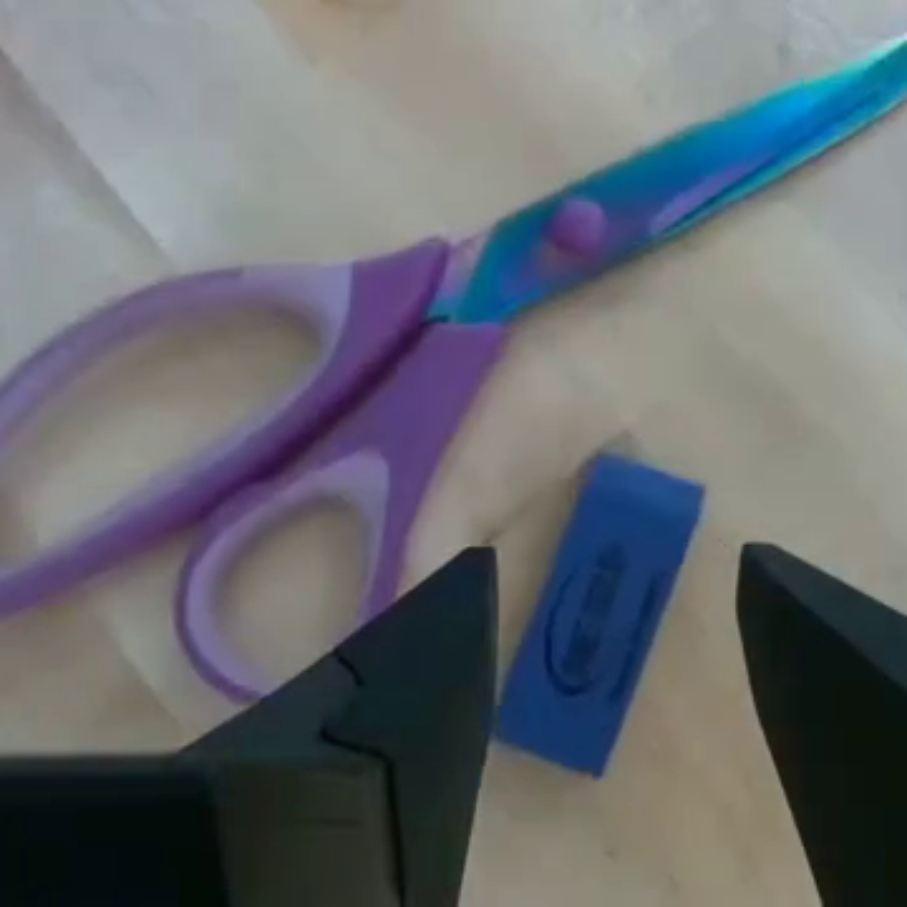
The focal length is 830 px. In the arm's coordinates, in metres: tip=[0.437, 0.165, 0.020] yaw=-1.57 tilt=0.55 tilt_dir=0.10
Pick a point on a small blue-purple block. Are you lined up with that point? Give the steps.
Small blue-purple block: at (600, 628)
Going straight down, the gripper lands at: (633, 598)
Gap right in the image ≈ -0.005 m
Gap up in the image ≈ -0.005 m
Image right, in the arm's axes = (cos(yaw), sin(yaw)) = (cos(-1.57), sin(-1.57)) = (0.001, -1.000)
Image up, in the arm's axes = (-sin(yaw), cos(yaw)) = (1.000, 0.001)
Move = gap right × image right + gap up × image up = -0.005 × (0.001, -1.000) + (-0.005) × (1.000, 0.001) = (-0.005, 0.005) m
New position = tip + move = (0.437, 0.165) + (-0.005, 0.005) = (0.432, 0.170) m
Length of the move = √((-0.005)² + 0.005²) = 0.007 m
Lined up (within 0.02 m)? 0.007 < 0.02, so yes
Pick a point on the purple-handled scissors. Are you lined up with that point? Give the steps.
Purple-handled scissors: at (336, 404)
Going straight down, the gripper lands at: (633, 598)
Gap right in the image ≈ -0.048 m
Gap up in the image ≈ 0.031 m
Image right, in the arm's axes = (cos(yaw), sin(yaw)) = (cos(-1.57), sin(-1.57)) = (0.001, -1.000)
Image up, in the arm's axes = (-sin(yaw), cos(yaw)) = (1.000, 0.001)
Move = gap right × image right + gap up × image up = -0.048 × (0.001, -1.000) + 0.031 × (1.000, 0.001) = (0.031, 0.048) m
New position = tip + move = (0.437, 0.165) + (0.031, 0.048) = (0.468, 0.213) m
Length of the move = √(0.031² + 0.048²) = 0.057 m
Lined up (within 0.02 m)? 0.057 ≥ 0.02, so no
